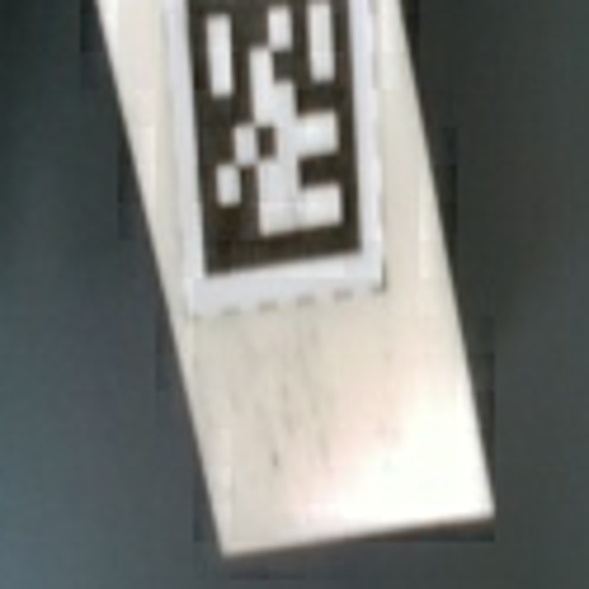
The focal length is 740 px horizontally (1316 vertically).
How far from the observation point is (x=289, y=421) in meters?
0.094

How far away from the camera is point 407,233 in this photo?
0.300 ft

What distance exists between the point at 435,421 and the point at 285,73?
0.101ft

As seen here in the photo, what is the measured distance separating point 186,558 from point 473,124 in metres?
0.066

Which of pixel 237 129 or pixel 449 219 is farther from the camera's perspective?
pixel 449 219

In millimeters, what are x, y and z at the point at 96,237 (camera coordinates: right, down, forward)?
(-34, -5, 130)

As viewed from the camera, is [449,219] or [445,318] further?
[449,219]

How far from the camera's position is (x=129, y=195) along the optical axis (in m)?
0.129

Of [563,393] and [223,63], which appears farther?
[563,393]

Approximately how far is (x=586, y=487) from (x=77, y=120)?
3.74 inches

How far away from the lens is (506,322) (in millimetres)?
127

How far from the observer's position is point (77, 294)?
131 mm

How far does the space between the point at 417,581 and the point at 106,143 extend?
6.9 cm

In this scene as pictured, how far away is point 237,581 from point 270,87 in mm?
61

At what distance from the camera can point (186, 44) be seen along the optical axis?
0.298ft

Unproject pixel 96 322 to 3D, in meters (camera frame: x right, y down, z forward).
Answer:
(-0.034, 0.003, 0.131)

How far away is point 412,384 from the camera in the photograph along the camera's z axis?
9.3 centimetres

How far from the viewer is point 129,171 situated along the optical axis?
129mm

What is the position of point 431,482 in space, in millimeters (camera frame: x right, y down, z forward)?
(17, 14, 94)

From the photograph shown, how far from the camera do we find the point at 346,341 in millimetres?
93

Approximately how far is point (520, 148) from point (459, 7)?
1.7 centimetres
